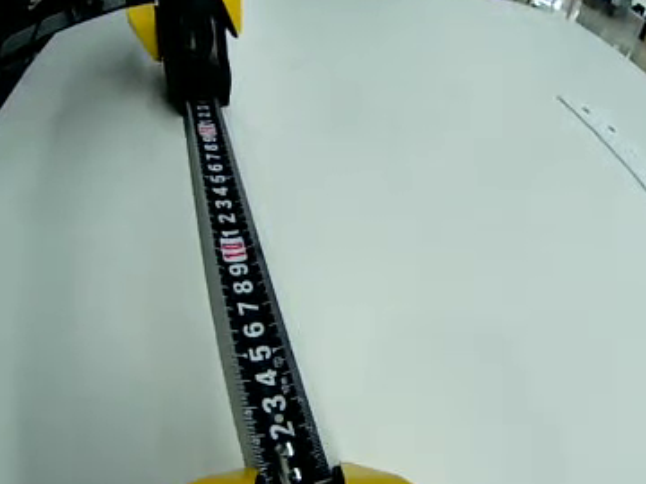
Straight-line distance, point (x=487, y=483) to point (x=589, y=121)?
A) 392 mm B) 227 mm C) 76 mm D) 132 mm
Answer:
A) 392 mm
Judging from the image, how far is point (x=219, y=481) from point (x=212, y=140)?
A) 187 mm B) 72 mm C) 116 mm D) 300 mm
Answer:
A) 187 mm
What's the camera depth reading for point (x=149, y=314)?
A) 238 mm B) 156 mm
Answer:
B) 156 mm
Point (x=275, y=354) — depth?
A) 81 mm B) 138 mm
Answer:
B) 138 mm
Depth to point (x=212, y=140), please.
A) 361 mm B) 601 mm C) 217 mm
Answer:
C) 217 mm
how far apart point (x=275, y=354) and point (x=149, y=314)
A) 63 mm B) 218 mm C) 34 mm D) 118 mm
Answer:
A) 63 mm
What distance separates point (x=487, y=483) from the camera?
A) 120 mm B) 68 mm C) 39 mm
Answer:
A) 120 mm
